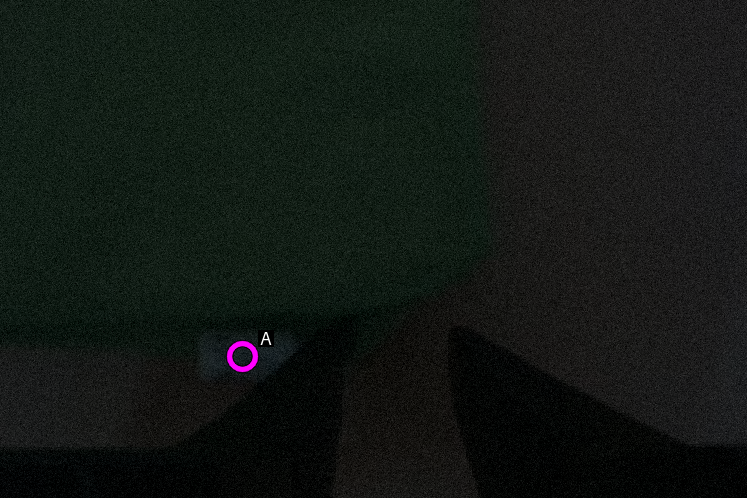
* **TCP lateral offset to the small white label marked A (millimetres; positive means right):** -35
